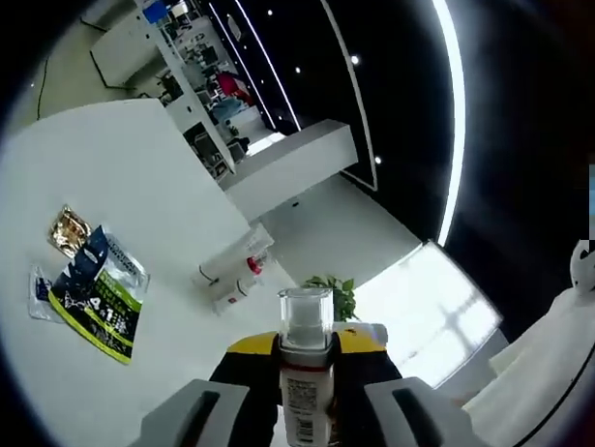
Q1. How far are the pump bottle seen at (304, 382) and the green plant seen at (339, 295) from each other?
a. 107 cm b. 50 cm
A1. a. 107 cm

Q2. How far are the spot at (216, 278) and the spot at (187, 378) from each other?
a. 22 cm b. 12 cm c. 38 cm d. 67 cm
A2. a. 22 cm

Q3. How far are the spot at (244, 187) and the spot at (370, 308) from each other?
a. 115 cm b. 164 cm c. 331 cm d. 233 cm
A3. d. 233 cm

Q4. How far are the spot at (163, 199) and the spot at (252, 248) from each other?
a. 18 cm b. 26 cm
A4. b. 26 cm

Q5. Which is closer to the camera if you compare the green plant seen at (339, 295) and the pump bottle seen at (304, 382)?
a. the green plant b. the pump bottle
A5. b. the pump bottle

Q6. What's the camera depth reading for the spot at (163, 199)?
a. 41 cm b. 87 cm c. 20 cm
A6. a. 41 cm

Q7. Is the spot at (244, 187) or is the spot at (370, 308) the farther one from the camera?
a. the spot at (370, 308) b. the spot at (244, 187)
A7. b. the spot at (244, 187)

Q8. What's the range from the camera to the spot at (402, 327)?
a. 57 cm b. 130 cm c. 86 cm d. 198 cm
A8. d. 198 cm

